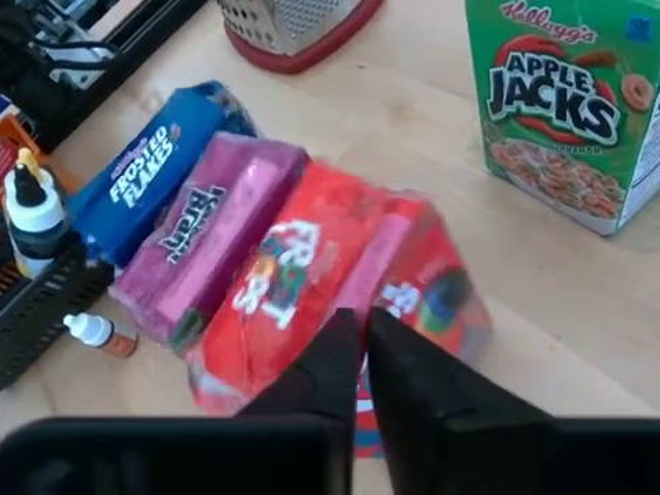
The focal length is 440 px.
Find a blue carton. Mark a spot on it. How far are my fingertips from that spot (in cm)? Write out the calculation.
Where the fingertips would meet: at (357, 326), depth ~ 10.9 cm
Blue carton: at (118, 205), depth ~ 15.5 cm
Ahead = object depth - fingertip depth = 15.5 - 10.9 = 4.6 cm
Right of the fingertips ~ -7.9 cm
Down from the fingertips ~ -3.4 cm
Straight-line distance = sqrt(ahead**2 + right**2 + down**2) = sqrt(4.6**2 + (-7.9)**2 + (-3.4)**2) = 9.8 cm
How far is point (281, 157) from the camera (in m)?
0.14
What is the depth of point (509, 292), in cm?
21.3
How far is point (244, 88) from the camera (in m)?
0.38
